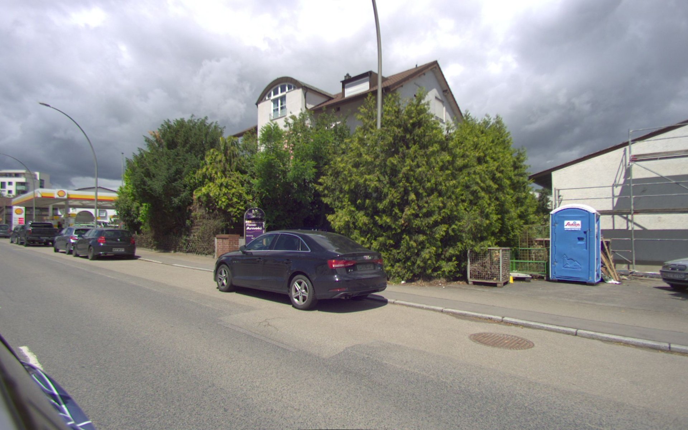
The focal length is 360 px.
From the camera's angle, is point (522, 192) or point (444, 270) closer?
point (444, 270)

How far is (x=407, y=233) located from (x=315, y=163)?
348 inches

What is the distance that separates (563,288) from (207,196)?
13789 millimetres

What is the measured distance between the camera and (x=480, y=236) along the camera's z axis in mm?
9509

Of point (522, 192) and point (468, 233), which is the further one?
point (522, 192)

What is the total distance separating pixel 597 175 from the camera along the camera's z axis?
15.0 meters

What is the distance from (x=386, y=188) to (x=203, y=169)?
1200 cm

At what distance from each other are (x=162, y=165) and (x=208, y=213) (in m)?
3.54

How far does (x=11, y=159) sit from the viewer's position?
43.4 meters

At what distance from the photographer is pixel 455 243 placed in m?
9.71

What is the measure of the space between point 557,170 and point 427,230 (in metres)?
10.6

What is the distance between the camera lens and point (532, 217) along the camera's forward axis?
1402 cm

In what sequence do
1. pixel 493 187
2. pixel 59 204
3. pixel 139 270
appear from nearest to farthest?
pixel 493 187
pixel 139 270
pixel 59 204

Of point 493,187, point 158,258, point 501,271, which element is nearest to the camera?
point 501,271

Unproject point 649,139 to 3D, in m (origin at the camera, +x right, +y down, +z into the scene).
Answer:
(12.11, -2.82, 13.95)

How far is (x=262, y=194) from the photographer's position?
51.1 feet

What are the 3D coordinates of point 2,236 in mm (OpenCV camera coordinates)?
(-41571, 2744, 44202)

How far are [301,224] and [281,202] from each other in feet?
7.38

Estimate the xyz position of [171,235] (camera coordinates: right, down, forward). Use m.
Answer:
(-10.10, 1.27, 21.59)

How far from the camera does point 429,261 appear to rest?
29.1ft

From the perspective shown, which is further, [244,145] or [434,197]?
[244,145]

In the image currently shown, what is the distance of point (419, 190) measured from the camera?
882 centimetres

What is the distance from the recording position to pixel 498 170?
11148 millimetres
